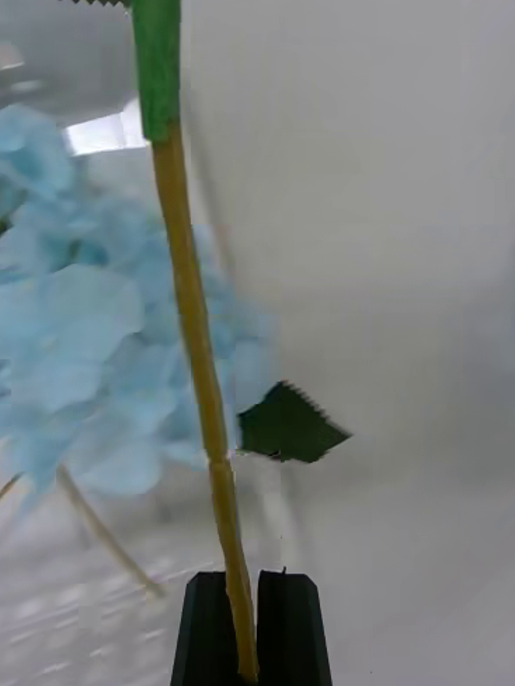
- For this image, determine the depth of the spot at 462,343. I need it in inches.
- 14.7 inches
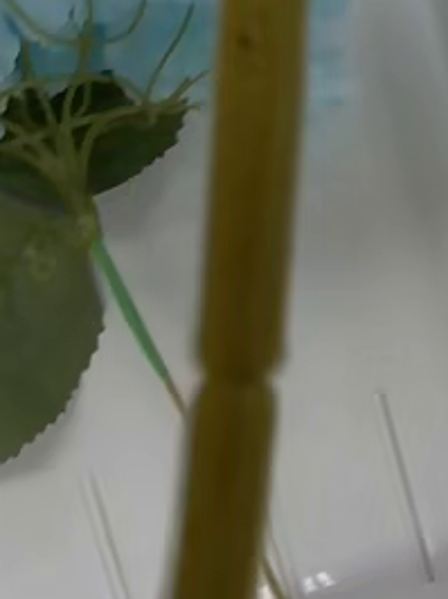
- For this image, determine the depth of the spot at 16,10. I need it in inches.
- 9.4 inches
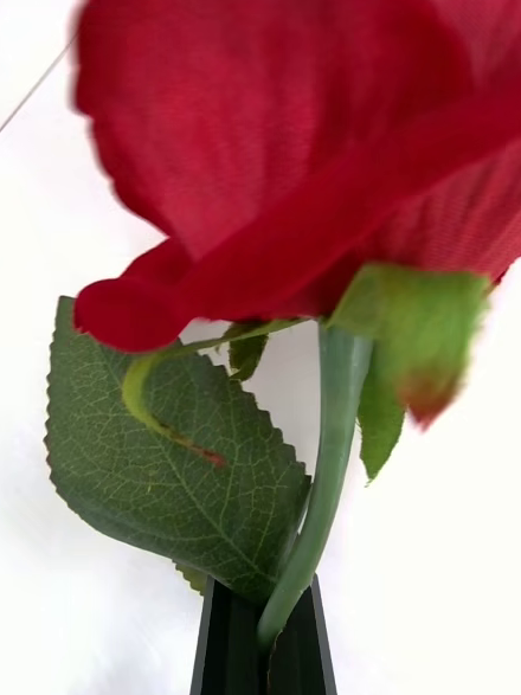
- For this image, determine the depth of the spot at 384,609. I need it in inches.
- 5.0 inches
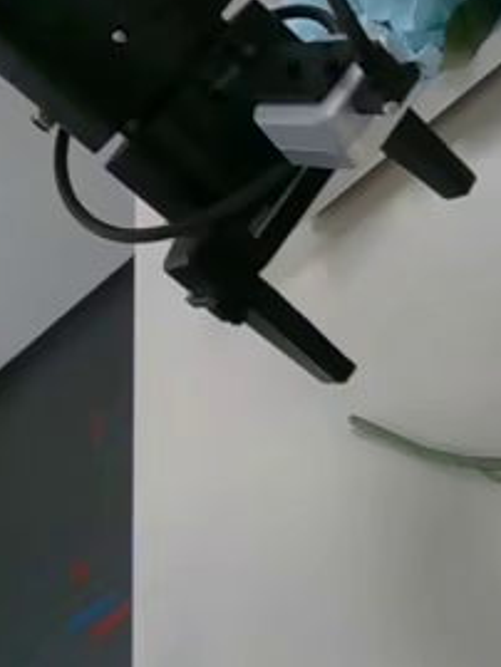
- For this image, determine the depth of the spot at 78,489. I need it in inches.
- 95.5 inches
